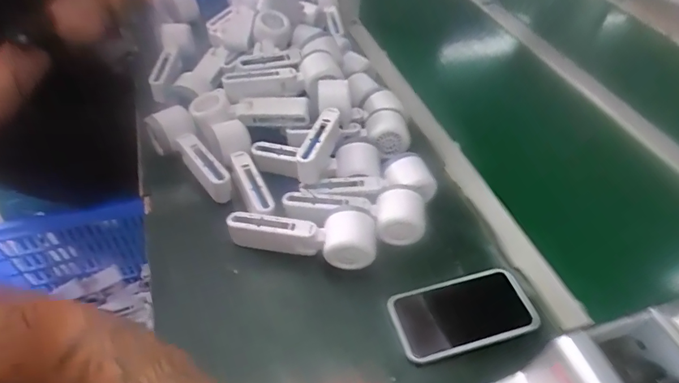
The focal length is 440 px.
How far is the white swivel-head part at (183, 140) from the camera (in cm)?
56.9
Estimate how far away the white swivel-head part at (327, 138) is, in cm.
56.8
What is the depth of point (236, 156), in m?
0.531
